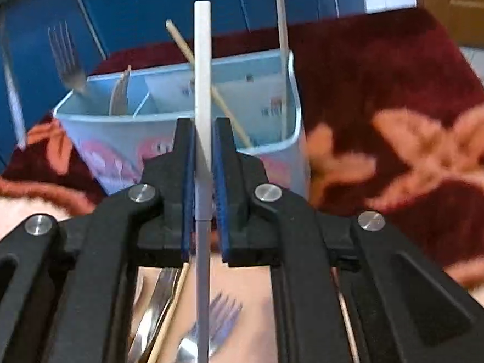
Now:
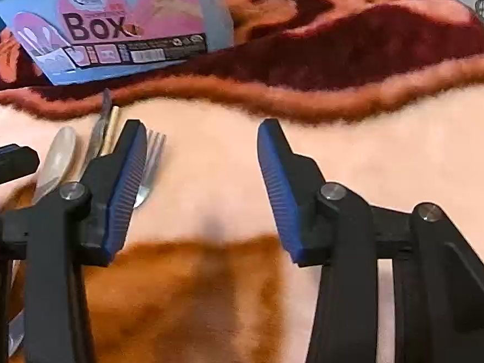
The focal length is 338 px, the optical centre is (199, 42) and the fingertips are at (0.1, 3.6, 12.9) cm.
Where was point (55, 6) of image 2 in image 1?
[135, 147]
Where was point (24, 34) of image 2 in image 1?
[92, 156]
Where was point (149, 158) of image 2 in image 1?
[219, 321]
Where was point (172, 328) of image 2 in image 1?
out of view
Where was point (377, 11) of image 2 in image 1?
[455, 189]
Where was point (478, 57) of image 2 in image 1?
out of view
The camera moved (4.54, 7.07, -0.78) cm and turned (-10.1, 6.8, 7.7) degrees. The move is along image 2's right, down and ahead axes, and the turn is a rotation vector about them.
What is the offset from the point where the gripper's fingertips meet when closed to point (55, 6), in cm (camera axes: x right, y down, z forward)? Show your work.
Match in image 1: (135, 147)
Lens distortion: too large to triangulate
Estimated depth ≈ 24.5 cm
Right of the camera ≈ -11.3 cm
Down from the camera ≈ -2.8 cm
Offset = (right, down, depth) - fingertips = (-11.3, -2.8, 24.5) - (0.1, 3.6, 12.9) = (-11.4, -6.4, 11.6) cm
Would closing now pinch that exact spot? no
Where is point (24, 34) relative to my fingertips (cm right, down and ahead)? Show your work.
Match in image 1: (92, 156)
Lens distortion: too large to triangulate
Estimated depth ≈ 27.2 cm
Right of the camera ≈ -15.6 cm
Down from the camera ≈ -0.7 cm
Offset = (right, down, depth) - fingertips = (-15.6, -0.7, 27.2) - (0.1, 3.6, 12.9) = (-15.7, -4.3, 14.3) cm
Would closing now pinch that exact spot? no
